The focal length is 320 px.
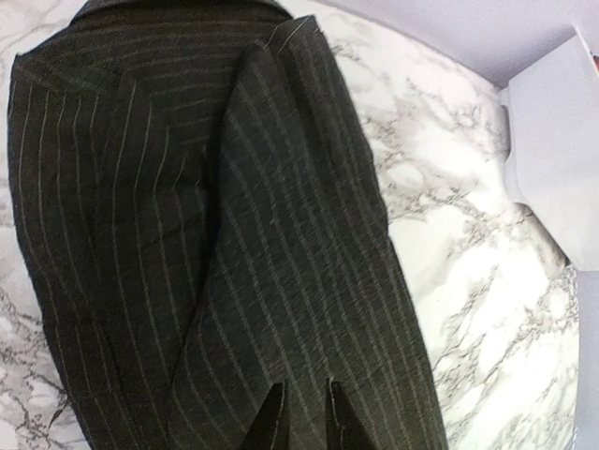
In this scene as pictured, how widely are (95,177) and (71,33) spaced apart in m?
0.103

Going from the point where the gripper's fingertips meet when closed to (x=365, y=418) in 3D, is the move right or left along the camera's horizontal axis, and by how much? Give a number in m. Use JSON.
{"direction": "right", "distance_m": 0.038}

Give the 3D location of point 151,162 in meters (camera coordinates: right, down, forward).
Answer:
(-0.080, -0.036, 0.149)

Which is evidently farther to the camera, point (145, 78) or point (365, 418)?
point (365, 418)

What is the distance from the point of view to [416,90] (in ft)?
0.965

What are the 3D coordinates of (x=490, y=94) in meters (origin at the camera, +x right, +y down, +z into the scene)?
(0.280, -0.206, 0.390)

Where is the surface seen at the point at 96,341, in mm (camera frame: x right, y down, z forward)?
(-103, 55, 127)

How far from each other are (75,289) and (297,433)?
14.1 cm

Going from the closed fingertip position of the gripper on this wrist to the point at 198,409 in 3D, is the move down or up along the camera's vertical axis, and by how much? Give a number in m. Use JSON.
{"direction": "down", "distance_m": 0.037}

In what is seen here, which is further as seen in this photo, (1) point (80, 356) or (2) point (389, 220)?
(2) point (389, 220)

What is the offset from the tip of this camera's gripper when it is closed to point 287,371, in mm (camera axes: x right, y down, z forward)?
(-10, 20, 60)

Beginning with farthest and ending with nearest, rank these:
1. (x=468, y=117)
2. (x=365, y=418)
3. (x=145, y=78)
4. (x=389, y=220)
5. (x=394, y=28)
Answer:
(x=468, y=117) → (x=394, y=28) → (x=389, y=220) → (x=365, y=418) → (x=145, y=78)

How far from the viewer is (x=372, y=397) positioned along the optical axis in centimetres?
18.3

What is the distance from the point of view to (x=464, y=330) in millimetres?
264

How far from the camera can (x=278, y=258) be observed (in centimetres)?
16.1

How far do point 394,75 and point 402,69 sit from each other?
0.021 metres

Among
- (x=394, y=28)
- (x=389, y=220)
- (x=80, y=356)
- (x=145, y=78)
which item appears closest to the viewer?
(x=80, y=356)

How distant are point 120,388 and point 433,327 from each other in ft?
0.768

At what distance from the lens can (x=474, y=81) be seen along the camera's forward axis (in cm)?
37.1

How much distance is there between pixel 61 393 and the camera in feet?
0.393

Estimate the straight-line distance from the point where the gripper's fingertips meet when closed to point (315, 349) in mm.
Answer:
74

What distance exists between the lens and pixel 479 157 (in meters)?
0.328

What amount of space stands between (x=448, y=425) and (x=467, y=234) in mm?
188

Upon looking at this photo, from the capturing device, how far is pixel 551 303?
0.381 metres

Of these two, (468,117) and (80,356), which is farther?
(468,117)

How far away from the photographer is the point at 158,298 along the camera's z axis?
0.139 m

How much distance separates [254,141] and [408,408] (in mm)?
207
